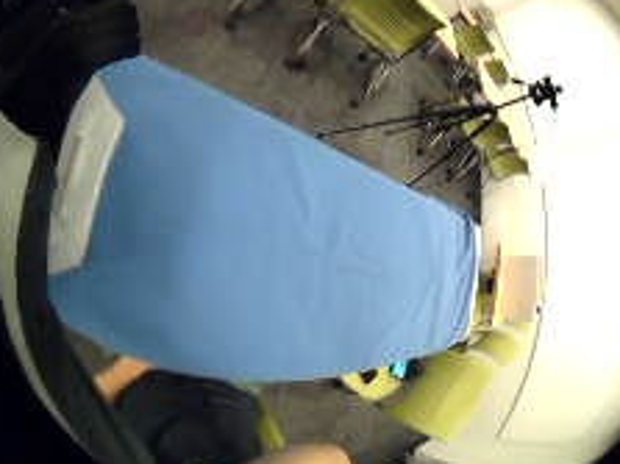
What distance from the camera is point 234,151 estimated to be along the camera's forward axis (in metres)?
0.31

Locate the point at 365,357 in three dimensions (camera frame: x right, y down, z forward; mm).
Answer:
(115, 289, 434)

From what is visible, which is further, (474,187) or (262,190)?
(474,187)

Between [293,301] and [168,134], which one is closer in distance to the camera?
[168,134]

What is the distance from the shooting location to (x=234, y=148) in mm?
309

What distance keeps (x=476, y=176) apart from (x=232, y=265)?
10.575ft

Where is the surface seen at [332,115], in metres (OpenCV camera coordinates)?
(0.131, -0.774, 1.253)

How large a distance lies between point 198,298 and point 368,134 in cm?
151.0

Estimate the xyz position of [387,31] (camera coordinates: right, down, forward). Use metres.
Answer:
(0.355, -0.989, 0.695)

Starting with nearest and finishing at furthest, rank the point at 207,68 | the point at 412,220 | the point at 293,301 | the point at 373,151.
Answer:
1. the point at 293,301
2. the point at 412,220
3. the point at 207,68
4. the point at 373,151

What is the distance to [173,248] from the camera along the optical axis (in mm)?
274

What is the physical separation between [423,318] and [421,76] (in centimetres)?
248.2

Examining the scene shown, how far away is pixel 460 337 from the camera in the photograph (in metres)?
0.64

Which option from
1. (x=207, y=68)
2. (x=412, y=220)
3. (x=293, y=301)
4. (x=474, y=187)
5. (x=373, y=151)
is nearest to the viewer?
(x=293, y=301)

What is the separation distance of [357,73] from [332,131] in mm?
686

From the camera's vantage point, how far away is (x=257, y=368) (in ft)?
1.07

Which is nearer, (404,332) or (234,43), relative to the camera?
(404,332)

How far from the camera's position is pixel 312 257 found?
14.91 inches

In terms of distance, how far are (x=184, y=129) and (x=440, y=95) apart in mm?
2740

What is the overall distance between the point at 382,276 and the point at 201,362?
1.268 feet

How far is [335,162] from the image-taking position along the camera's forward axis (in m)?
0.40

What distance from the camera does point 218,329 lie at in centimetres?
30.1

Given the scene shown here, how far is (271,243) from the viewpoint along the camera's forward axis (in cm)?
34.1
